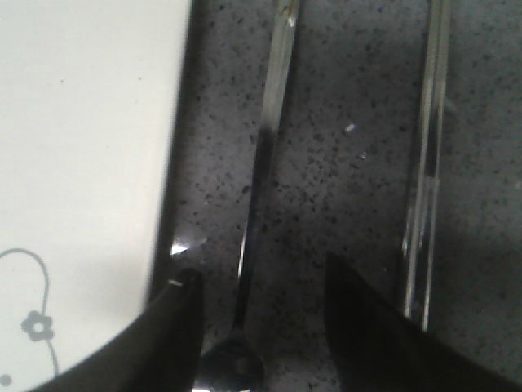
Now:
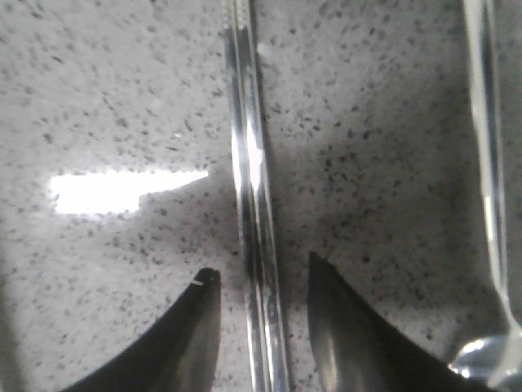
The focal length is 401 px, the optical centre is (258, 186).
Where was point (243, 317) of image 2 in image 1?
hidden
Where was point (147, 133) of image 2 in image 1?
[337, 149]
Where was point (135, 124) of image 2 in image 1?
[329, 140]
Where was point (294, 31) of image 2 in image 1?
[473, 92]
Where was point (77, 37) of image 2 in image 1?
[299, 63]
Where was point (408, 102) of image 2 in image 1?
out of view
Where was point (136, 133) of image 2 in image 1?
[328, 148]
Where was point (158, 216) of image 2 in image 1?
[328, 223]
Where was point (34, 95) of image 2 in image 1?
[251, 101]
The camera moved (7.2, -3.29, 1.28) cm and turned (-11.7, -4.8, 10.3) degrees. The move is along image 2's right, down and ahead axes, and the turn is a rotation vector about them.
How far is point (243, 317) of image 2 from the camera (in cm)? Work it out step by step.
Same point in image 1: hidden, so can't triangulate
Depth by eye ≈ 14.2 cm
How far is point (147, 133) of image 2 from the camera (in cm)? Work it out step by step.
Same point in image 1: (337, 149)
Lens distortion: small
With the camera's turn undone = (337, 149) rotated by (11.7, 4.8, -10.3) degrees = (361, 44)
Shift in x = 361 - 147 = 214 px
Pixels from centre = 361 - 258 = 103 px
Depth = (focal length · move right - pixels from centre · move ahead) / shift = (401 · 7.2 - 103 · 1.28) / 214 = (2887.2 - 131.84) / 214 = 2755.36 / 214 = 12.9 cm
